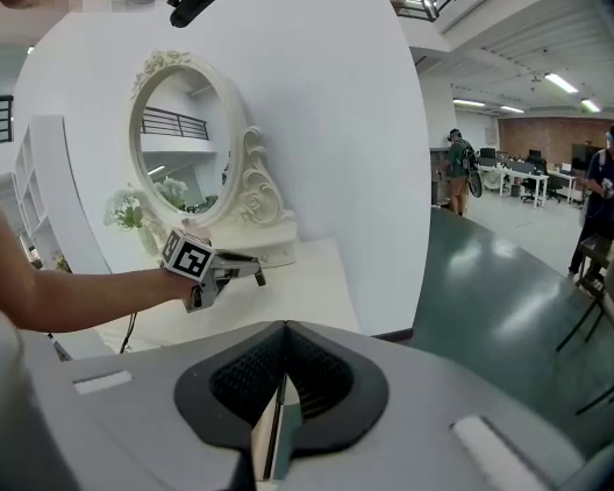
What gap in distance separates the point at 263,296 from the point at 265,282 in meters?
0.05

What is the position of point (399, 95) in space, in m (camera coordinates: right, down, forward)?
(0.332, -0.499, 0.447)

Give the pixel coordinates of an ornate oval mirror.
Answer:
(178, 146)

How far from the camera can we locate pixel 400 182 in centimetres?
58.2

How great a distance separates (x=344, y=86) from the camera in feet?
1.42

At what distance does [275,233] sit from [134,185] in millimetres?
656

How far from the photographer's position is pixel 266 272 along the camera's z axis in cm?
51.6

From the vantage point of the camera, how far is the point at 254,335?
3.65 inches

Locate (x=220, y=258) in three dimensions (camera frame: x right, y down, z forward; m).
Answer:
(-0.178, 0.030, 0.336)

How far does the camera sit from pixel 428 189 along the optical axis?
1.954ft

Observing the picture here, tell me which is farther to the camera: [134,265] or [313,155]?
[134,265]

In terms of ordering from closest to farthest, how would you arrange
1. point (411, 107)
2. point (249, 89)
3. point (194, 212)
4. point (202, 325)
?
1. point (202, 325)
2. point (249, 89)
3. point (411, 107)
4. point (194, 212)

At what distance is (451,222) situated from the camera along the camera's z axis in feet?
8.07

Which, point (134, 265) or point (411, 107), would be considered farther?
point (134, 265)

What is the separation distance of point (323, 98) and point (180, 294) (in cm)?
65.6

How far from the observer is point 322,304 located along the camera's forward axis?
37.4 cm

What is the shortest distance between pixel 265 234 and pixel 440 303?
1.48 m

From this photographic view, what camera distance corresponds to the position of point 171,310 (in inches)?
15.51
